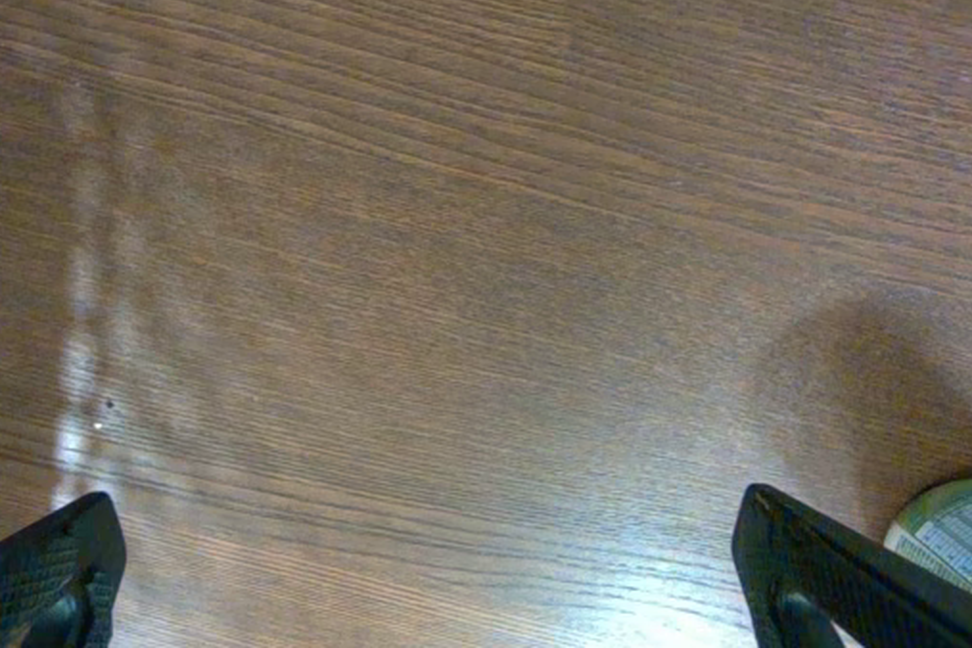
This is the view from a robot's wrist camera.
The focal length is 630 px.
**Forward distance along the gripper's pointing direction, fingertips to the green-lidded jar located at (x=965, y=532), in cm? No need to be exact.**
roughly 10 cm

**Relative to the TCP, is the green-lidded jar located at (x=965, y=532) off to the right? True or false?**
true

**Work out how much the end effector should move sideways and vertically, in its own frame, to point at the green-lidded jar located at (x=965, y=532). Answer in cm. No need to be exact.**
right 20 cm, down 10 cm

